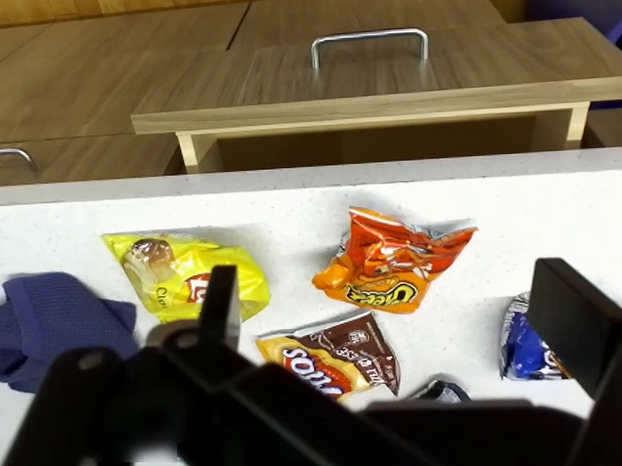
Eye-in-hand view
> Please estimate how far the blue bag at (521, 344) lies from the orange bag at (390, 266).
0.146 m
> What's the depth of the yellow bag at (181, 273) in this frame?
0.475 m
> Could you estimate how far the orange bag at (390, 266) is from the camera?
0.454 m
